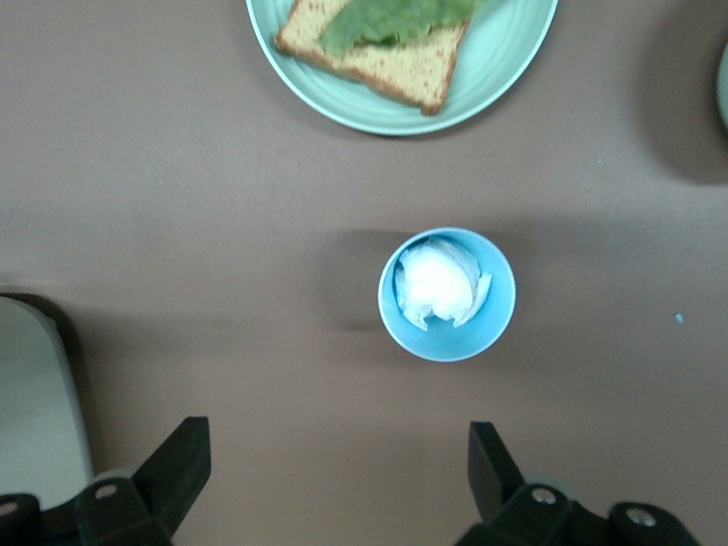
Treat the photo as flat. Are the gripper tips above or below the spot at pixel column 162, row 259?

In the photo, the gripper tips are below the spot at pixel column 162, row 259.

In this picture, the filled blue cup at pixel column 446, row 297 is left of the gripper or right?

For the filled blue cup at pixel column 446, row 297, it's right.

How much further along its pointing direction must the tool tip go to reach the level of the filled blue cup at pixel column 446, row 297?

Looks like 12.6 centimeters.

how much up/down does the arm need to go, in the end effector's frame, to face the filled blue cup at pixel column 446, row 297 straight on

3.9 centimeters up in the wrist view.

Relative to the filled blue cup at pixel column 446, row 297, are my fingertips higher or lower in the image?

The fingertips are lower in the image.

